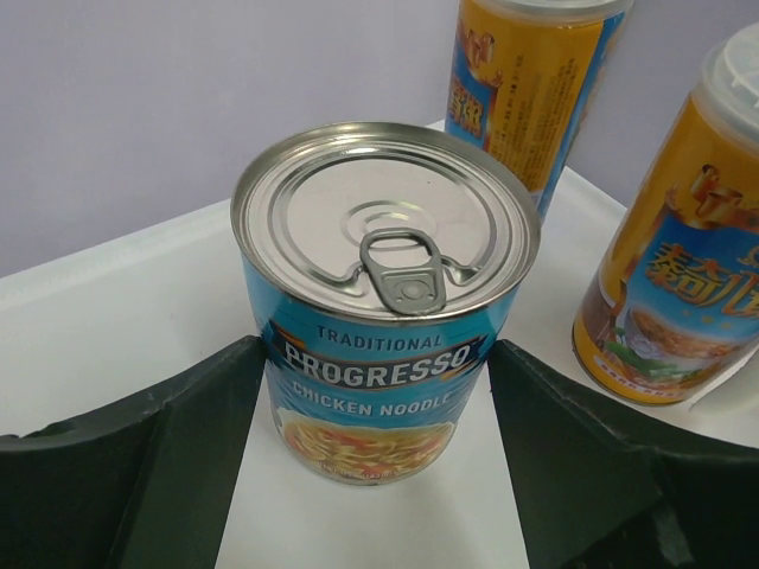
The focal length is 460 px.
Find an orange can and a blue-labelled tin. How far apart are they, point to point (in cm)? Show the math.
Orange can: at (668, 314), depth: about 16.7 cm
Blue-labelled tin: at (388, 237), depth: about 12.3 cm
Offset across the image: about 10.5 cm
Depth offset = 16.7 - 12.3 = 4.4 cm
Straight-line distance = sqrt(offset across the image^2 + depth offset^2) = sqrt(10.5^2 + 4.4^2) = 11.4 cm
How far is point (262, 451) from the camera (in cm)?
18.4
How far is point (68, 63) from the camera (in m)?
0.298
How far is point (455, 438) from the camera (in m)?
0.195
